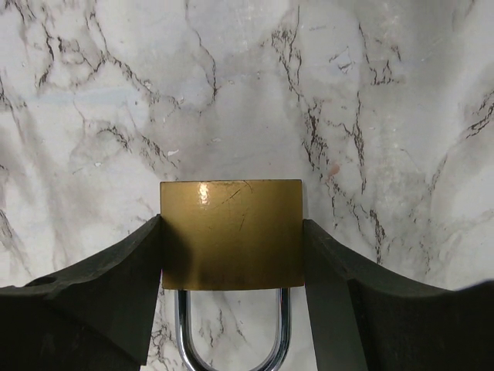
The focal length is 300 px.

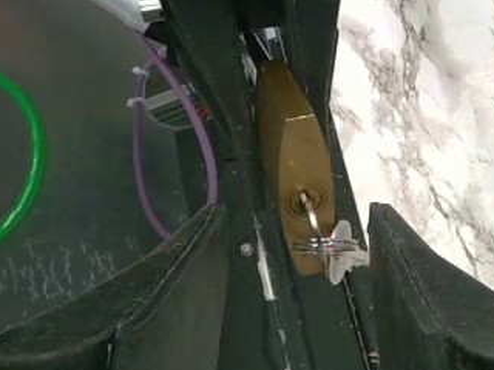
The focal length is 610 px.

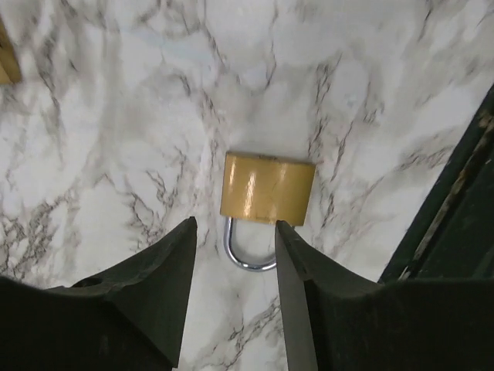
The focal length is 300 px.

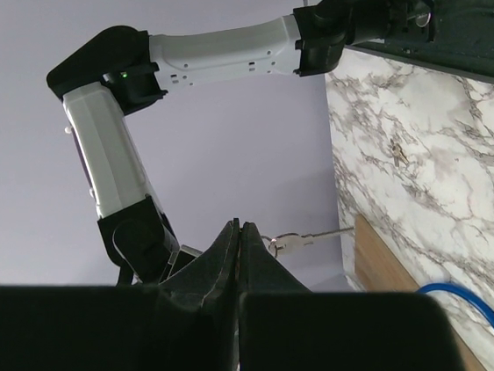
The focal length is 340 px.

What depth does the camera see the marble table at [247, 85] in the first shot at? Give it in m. ~0.145 metres
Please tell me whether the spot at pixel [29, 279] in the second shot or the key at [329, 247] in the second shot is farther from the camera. The spot at pixel [29, 279] in the second shot
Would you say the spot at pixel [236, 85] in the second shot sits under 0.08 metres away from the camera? No
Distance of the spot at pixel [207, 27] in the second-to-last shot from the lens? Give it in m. ~0.205 metres
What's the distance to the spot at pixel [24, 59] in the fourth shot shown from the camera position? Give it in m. ~0.674 metres
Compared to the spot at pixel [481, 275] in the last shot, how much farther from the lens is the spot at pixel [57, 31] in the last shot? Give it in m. ~0.211 metres
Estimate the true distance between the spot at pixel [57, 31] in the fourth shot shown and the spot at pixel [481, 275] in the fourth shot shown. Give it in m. ~0.829 metres
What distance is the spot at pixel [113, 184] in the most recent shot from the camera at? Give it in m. ~0.363 metres
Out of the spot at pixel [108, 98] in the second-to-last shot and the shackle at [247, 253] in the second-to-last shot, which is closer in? The spot at pixel [108, 98] in the second-to-last shot
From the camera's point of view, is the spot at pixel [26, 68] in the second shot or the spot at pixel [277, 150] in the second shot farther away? The spot at pixel [26, 68] in the second shot
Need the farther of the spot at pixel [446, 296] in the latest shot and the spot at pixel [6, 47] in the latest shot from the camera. The spot at pixel [6, 47] in the latest shot
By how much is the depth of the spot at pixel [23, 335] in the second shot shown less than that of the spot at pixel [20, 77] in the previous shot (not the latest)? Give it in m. 0.145 metres
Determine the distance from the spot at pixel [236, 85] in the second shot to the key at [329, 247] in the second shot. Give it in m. ~0.061 metres
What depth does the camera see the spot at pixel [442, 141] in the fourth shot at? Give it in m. ~0.456 metres
